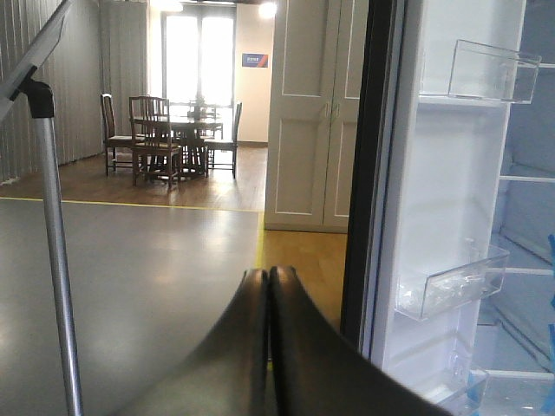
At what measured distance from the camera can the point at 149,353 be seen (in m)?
1.82

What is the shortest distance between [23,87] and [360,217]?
0.56 metres

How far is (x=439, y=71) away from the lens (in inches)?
29.24

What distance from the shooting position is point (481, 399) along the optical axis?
3.565 ft

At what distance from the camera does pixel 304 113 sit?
3.48 m

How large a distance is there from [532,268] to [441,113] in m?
0.85

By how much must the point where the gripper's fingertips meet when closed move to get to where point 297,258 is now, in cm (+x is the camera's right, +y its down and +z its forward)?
(20.4, 46.3, 288.3)

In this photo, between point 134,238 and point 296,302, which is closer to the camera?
point 296,302

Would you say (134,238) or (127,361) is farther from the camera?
(134,238)

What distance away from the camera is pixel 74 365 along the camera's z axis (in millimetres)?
709

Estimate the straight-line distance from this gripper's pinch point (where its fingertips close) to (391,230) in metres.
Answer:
0.66

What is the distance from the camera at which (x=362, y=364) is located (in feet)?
0.23

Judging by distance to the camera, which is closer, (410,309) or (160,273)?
(410,309)

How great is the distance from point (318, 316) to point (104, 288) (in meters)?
2.56

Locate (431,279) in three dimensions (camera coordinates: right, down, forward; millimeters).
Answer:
(275, 153, 726)

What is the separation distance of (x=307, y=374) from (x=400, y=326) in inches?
32.92

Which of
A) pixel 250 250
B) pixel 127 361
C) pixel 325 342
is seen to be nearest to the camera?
pixel 325 342

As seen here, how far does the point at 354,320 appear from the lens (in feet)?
2.62

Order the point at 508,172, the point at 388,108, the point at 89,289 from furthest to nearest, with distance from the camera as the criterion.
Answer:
the point at 89,289
the point at 508,172
the point at 388,108

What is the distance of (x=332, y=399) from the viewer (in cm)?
6.0

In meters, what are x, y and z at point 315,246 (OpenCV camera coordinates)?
(0.363, 0.446, 3.285)

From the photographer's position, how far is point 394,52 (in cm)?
70.1

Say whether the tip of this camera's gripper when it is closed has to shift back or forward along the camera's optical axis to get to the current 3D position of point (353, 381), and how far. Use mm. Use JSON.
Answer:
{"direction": "back", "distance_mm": 55}

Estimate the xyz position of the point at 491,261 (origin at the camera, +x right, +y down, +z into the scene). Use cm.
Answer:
(43.4, 14.2, 84.2)

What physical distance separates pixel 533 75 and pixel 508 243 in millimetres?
837

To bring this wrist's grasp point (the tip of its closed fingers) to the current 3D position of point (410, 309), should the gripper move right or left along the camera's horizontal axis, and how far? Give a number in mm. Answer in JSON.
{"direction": "right", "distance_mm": 250}

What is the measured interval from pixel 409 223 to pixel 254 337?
757 millimetres
